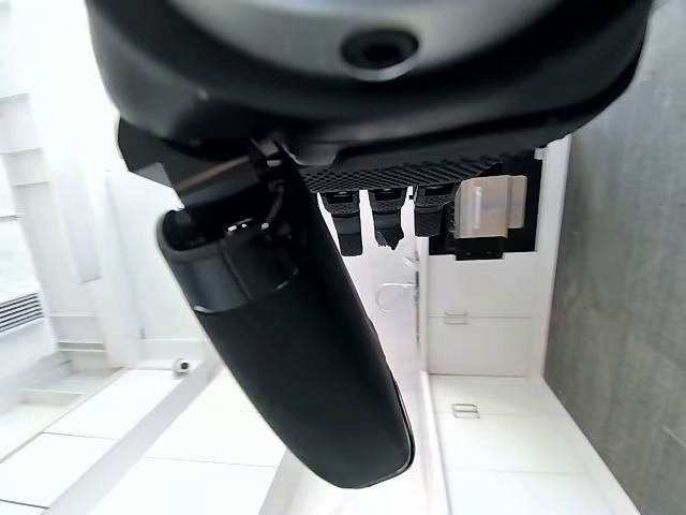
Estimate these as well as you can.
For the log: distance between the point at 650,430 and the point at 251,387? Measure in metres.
~1.665 metres.
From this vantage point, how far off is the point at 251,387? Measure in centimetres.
~6.8 centimetres.
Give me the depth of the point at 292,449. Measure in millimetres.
~79 millimetres.
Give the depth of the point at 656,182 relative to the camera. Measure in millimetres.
~1106 millimetres.
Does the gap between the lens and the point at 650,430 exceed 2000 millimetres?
No.
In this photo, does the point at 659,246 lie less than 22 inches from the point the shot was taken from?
No.
